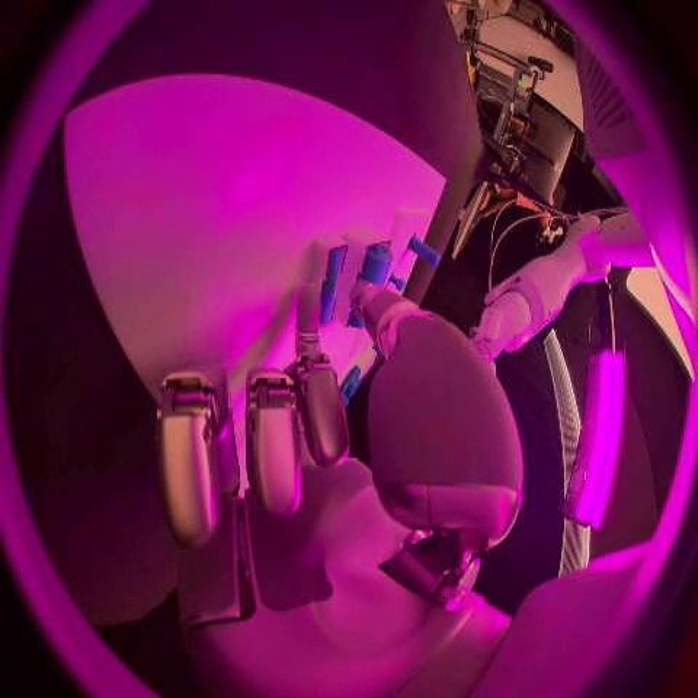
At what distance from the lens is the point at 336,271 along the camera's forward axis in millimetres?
129

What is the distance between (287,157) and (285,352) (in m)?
0.113

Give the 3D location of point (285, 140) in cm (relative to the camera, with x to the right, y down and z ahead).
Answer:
(-2.7, -7.6, 6.8)

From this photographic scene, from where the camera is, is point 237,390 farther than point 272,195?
Yes

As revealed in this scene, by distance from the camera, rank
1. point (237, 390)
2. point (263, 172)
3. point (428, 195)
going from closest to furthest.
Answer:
point (263, 172) < point (237, 390) < point (428, 195)

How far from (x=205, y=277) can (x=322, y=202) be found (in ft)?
0.244

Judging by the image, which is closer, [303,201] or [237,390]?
[303,201]

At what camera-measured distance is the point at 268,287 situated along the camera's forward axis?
108 mm

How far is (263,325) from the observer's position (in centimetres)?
12.1

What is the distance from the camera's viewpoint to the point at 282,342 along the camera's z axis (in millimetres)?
146

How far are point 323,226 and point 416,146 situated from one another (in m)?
0.130

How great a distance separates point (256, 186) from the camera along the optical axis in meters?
0.071

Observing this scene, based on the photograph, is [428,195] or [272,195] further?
[428,195]

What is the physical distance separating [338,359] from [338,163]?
0.195 metres

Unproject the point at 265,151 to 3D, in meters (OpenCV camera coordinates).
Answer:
(-0.035, -0.068, 0.065)

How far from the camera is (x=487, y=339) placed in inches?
12.10

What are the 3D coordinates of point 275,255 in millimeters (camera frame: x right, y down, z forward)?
(-39, -41, 101)

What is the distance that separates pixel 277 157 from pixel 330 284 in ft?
0.244

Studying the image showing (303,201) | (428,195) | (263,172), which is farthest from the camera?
(428,195)

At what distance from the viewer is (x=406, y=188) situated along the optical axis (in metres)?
0.172

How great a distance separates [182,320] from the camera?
0.237 feet

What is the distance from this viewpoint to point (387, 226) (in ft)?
0.596

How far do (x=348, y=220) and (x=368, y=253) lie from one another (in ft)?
0.083
